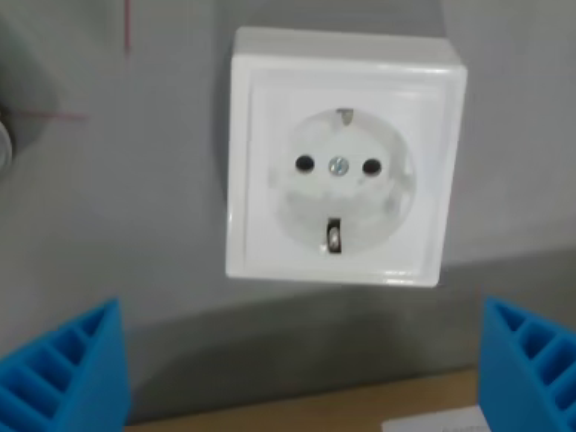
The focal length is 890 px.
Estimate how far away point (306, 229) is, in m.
0.250
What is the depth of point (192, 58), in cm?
27.2
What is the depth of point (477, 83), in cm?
27.7
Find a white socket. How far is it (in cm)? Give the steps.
Location: (345, 120)
Endpoints: (230, 151), (452, 163)
Apparent span = sqrt((452 - 230)^2 + (163 - 151)^2) = 222 px
Real span: about 5.9 cm
Depth = focal length * real span / apparent span = 890 * 5.9 / 222 = 23.7 cm
